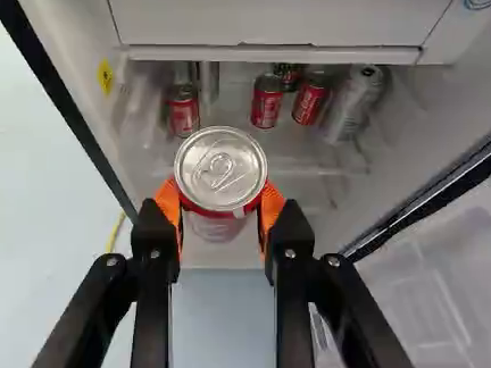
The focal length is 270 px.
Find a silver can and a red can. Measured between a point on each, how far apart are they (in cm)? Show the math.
Silver can: pixel (344, 114), depth ≈ 47.3 cm
Red can: pixel (267, 88), depth ≈ 51.8 cm
Offset across the image ≈ 13.8 cm
Depth offset = 51.8 − 47.3 = 4.5 cm
Straight-line distance = √(offset across the image² + depth offset²) = √(13.8² + 4.5²) = 14.5 cm
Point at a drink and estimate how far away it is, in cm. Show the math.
Location: (313, 94)
Opposite edges: (298, 123), (323, 72)
Span in the image = √((323 − 298)² + (123 − 72)²) = 57 px
Physical span ≈ 10.9 cm
Distance from the camera = focal length × physical span / span in the image = 270 × 10.9 / 57 = 51.6 cm
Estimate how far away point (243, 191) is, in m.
0.17
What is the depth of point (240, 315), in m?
0.70
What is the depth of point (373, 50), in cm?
30.0
